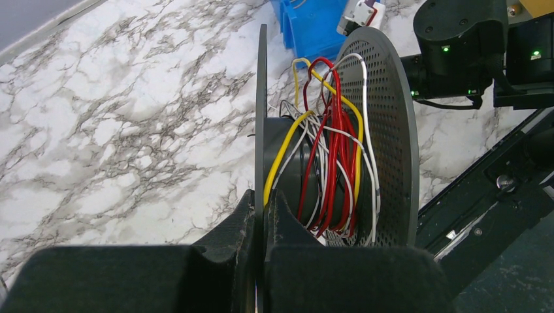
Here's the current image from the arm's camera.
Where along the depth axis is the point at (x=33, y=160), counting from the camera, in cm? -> 50.4 cm
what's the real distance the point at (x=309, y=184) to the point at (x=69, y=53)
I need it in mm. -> 623 mm
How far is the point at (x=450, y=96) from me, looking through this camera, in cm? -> 32.6 cm
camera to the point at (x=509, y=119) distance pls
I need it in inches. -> 19.9 in
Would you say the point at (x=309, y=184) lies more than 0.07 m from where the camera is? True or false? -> true
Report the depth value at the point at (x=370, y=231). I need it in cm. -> 14.1 cm
